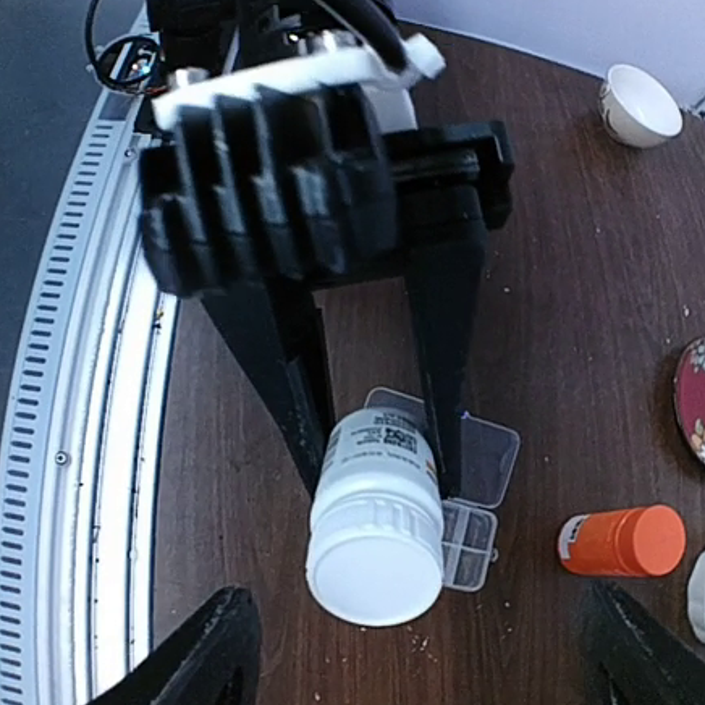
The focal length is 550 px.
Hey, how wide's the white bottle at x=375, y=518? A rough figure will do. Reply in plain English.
Around 3 centimetres, I'd say.

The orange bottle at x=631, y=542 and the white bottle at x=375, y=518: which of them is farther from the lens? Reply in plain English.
My answer is the orange bottle.

